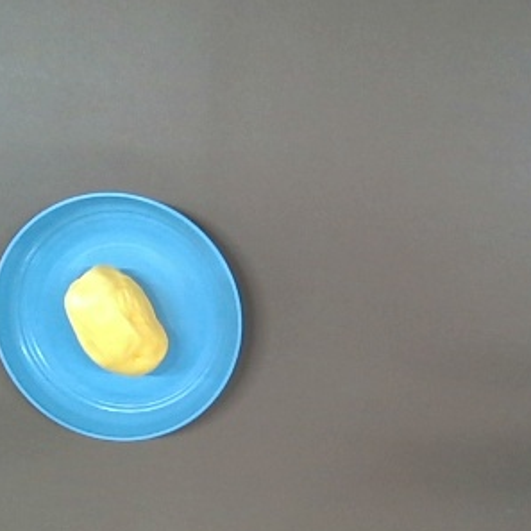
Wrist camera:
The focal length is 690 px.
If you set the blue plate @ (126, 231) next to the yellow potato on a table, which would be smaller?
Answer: the yellow potato
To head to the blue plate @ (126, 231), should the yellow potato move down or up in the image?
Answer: up
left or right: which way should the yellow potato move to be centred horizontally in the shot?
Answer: right
